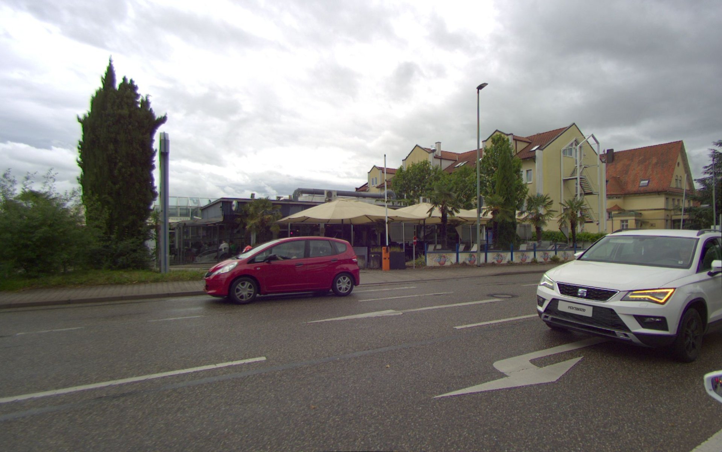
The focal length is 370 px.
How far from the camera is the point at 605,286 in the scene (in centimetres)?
474

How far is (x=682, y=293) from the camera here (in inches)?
176

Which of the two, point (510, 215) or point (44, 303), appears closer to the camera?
point (44, 303)

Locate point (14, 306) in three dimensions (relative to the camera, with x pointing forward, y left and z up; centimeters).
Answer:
(777, 732, -156)

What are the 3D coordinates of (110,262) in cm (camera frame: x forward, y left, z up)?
(1224, 837, -106)

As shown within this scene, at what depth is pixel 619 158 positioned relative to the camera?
64.3m

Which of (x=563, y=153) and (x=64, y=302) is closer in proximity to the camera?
(x=64, y=302)

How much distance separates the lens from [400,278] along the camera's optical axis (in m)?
13.2

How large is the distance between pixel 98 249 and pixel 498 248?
17847 millimetres

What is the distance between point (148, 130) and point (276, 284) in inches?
373

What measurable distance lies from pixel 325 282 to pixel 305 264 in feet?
2.21

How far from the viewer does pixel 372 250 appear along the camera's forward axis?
17.5m

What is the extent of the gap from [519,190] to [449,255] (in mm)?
23691

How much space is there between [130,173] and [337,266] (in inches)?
354

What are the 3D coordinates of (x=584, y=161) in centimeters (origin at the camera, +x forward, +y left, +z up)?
(4391, -2622, 760)

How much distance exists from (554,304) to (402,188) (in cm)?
4521

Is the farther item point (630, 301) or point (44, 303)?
point (44, 303)

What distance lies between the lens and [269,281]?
28.4 feet

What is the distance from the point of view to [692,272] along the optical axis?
189 inches

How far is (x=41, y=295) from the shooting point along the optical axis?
8435 mm

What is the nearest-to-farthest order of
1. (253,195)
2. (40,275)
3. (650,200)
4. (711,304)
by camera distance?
(711,304)
(40,275)
(253,195)
(650,200)

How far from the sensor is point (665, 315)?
176 inches

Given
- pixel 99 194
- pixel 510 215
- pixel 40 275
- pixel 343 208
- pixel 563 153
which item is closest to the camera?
pixel 40 275
